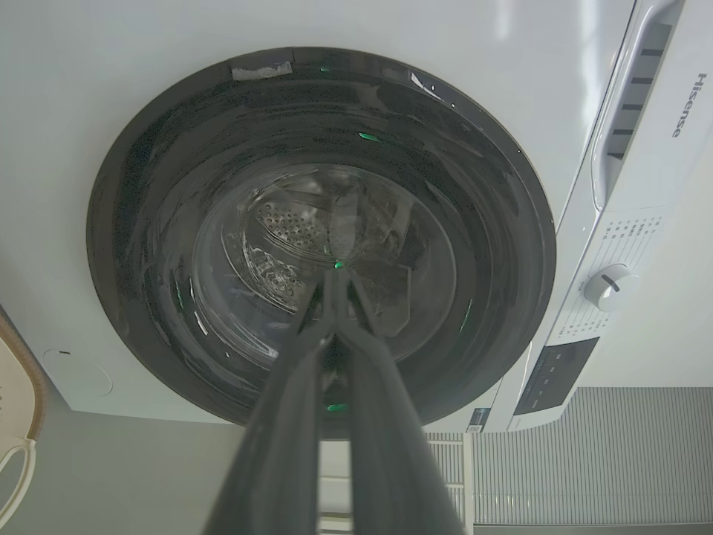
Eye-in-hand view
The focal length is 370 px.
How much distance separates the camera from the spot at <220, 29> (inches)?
~11.1 inches
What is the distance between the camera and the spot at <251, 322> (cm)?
~49.7 centimetres
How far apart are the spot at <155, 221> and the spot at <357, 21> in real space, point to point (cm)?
~26.5 centimetres
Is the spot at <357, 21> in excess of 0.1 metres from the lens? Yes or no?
yes
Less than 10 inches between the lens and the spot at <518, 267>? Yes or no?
no
